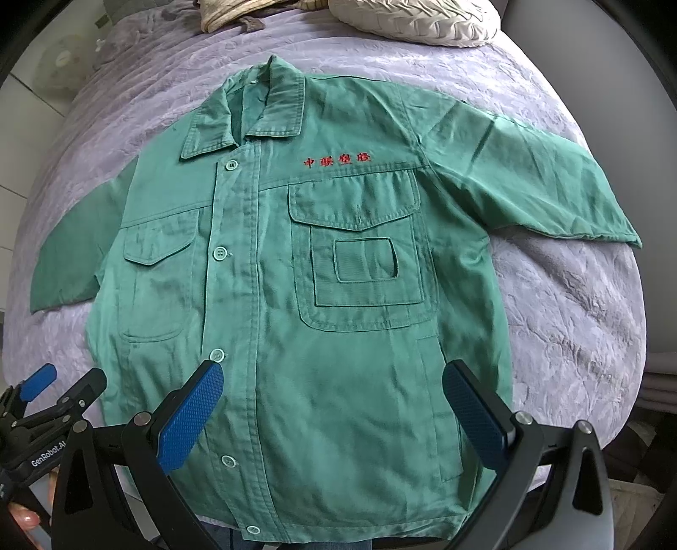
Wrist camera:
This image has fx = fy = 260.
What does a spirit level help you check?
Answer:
Whether a surface is level or plumb.
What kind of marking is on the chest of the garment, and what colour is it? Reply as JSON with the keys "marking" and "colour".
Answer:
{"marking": "Chinese characters", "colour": "red"}
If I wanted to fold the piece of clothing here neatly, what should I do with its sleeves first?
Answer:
Smooth them flat and fold them inward.
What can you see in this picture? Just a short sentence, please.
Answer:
A green work jacket lies on a pale bedspread, with a cream woven-look cushion behind it and black grippers with blue pads in front.
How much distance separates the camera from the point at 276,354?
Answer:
Estimated at 22.3 centimetres.
